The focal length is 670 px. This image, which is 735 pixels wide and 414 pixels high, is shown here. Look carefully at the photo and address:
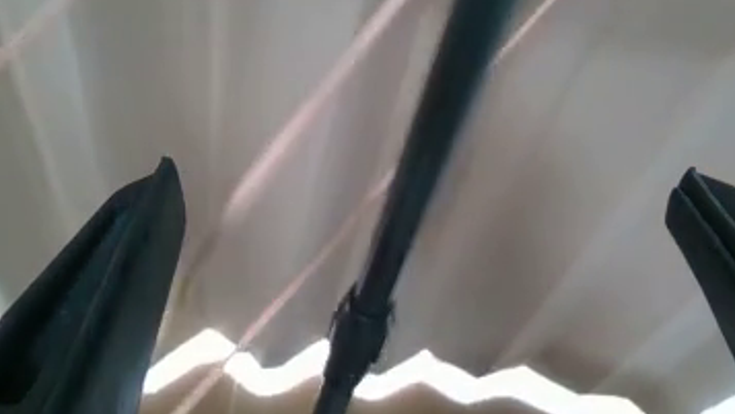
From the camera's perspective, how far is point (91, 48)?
61.2cm

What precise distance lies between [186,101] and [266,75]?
0.088 m

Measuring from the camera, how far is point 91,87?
0.654 metres

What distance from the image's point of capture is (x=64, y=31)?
0.594m

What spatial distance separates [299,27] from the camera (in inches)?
24.17

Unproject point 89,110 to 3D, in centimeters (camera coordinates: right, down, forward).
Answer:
(-28.0, -9.7, 67.8)

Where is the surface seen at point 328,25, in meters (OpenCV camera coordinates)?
(-0.035, -0.165, 0.614)

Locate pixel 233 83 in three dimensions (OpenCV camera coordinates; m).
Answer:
(-0.131, -0.121, 0.662)

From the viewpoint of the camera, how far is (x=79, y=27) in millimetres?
593

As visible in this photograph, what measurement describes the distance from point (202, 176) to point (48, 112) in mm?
176

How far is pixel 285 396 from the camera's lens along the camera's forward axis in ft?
3.467

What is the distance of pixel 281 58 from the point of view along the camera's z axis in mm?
643

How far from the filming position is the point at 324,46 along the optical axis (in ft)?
2.082

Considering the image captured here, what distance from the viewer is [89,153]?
0.734 meters
